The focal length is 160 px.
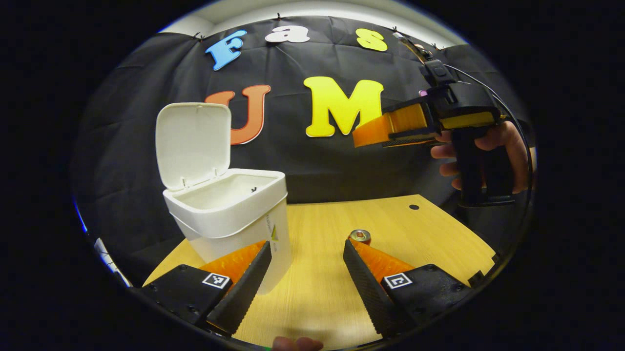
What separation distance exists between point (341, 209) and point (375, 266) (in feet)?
1.951

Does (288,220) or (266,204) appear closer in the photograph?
(266,204)

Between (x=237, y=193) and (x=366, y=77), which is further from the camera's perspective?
(x=366, y=77)

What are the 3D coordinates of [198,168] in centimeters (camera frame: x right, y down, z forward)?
(-23.9, -2.7, 26.8)

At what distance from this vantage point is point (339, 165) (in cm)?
63.2

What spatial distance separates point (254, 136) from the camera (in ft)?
1.878

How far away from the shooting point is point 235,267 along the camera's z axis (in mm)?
87

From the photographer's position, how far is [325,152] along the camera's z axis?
0.609 meters

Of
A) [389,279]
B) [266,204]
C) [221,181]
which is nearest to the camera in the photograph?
[389,279]

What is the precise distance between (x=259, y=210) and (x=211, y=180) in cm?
18.3

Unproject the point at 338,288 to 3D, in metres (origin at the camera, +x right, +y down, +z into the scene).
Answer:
(0.061, 0.287, 0.275)

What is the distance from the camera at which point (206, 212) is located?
0.481 ft

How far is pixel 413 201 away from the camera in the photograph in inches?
26.78

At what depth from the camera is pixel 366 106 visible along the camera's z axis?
0.548 meters

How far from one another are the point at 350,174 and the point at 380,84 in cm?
49.4

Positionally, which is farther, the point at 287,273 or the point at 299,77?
the point at 299,77

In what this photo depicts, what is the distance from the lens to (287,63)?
487mm

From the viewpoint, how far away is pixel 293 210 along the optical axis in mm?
671

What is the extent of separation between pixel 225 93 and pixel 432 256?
1.050 metres

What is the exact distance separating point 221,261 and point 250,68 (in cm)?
77.2

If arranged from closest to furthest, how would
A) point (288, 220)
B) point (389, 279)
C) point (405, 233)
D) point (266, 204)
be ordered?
point (389, 279) < point (266, 204) < point (405, 233) < point (288, 220)

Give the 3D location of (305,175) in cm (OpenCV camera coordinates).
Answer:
(-2.6, -2.1, 64.1)

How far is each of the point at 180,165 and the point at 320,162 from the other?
49.6cm
